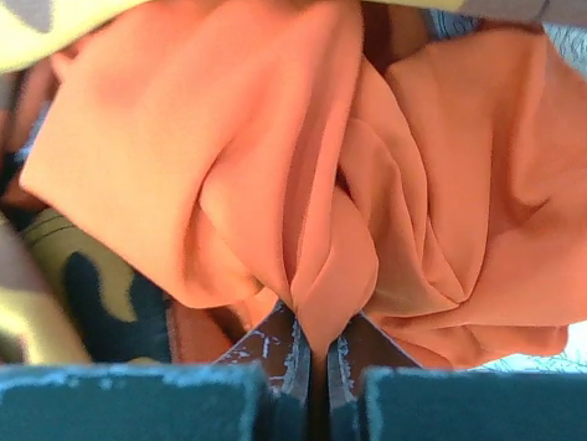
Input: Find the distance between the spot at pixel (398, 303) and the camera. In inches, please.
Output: 5.2 inches
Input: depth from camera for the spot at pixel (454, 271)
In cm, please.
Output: 13.9 centimeters
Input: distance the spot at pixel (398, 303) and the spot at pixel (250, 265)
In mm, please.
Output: 49 millimeters
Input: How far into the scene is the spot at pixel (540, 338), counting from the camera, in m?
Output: 0.155 meters
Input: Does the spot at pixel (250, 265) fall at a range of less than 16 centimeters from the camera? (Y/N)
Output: Y
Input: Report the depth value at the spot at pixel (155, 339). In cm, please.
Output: 15.8 centimeters
